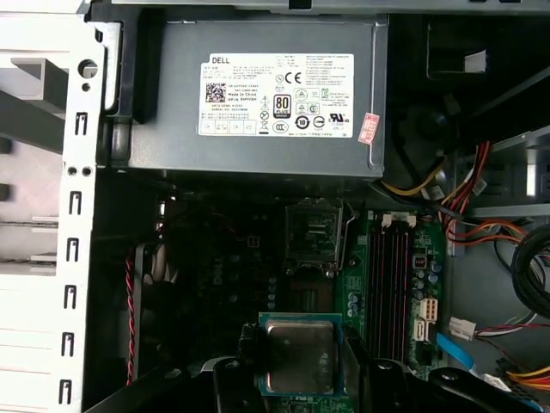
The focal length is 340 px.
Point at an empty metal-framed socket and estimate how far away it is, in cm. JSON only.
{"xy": [314, 237], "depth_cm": 30.8}
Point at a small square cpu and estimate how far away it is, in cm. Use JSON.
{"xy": [300, 353], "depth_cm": 15.1}
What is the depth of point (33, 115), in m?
0.263
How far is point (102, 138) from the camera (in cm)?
16.5
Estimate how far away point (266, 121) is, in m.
0.171
